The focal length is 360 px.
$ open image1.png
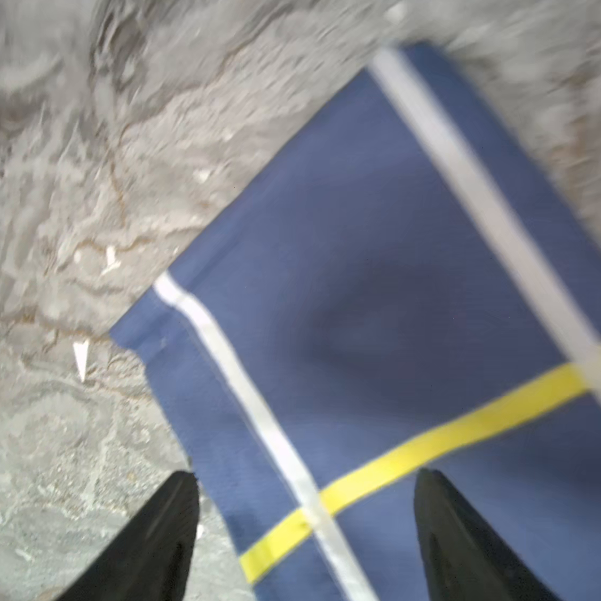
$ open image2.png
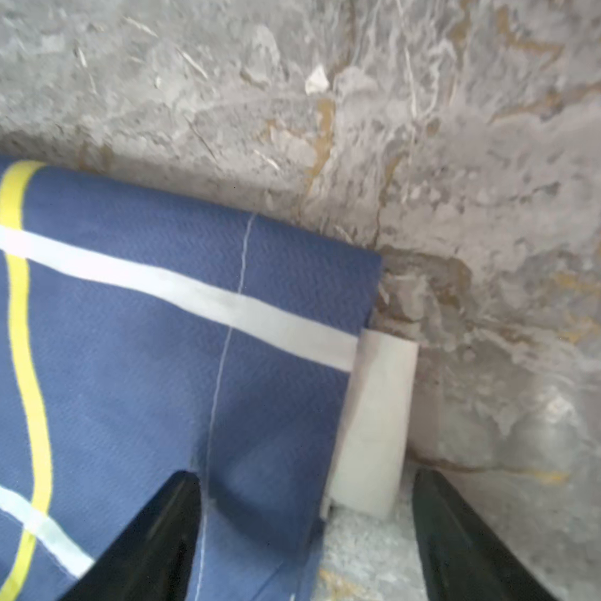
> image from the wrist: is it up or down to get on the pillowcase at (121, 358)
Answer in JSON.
{"estimate": "up"}
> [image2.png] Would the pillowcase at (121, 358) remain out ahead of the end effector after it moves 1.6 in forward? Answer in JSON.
{"estimate": false}
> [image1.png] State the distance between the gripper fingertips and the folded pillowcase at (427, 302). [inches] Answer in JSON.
{"estimate_in": 2.9}
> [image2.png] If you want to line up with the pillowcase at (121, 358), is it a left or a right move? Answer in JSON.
{"estimate": "left"}
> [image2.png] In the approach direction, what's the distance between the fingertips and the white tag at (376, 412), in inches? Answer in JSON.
{"estimate_in": 0.3}
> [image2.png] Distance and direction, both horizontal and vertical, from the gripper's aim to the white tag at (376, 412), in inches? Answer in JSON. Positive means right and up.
{"right_in": 0.6, "up_in": 0.7}
